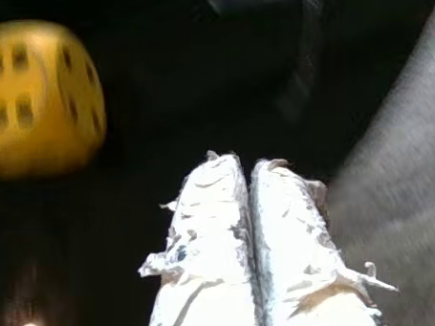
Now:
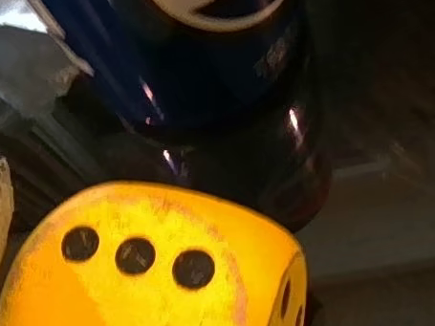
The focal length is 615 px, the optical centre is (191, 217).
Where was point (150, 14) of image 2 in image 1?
out of view
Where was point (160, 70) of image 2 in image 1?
out of view
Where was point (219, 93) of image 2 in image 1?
out of view
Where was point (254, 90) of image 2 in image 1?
out of view
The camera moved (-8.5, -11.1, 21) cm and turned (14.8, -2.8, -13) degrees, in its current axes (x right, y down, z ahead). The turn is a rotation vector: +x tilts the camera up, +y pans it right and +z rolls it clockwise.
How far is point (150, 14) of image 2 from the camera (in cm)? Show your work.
In image 1: out of view, so can't triangulate
Estimated depth ≈ 13.8 cm
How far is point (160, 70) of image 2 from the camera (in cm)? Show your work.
In image 1: out of view, so can't triangulate
Estimated depth ≈ 15.4 cm
